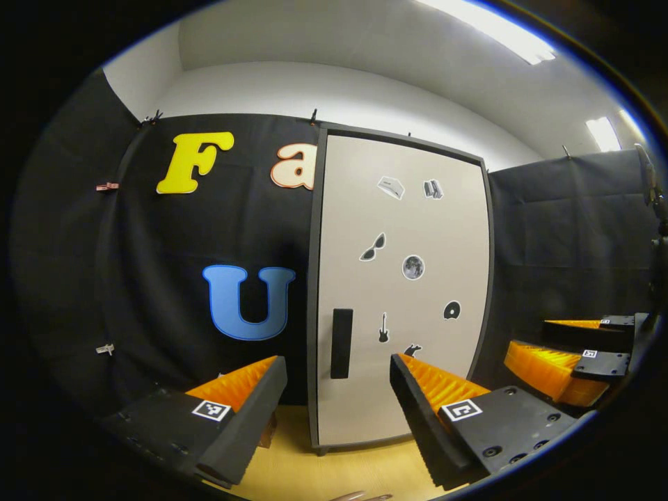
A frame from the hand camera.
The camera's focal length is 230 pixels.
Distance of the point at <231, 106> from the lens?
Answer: ~767 millimetres
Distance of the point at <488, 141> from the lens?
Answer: ~1267 millimetres
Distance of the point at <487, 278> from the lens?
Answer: ~378 millimetres
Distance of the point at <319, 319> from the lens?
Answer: ~348 millimetres
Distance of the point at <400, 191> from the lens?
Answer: ~371 millimetres
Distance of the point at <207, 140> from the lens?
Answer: ~668 millimetres
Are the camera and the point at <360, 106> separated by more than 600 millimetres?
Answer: Yes
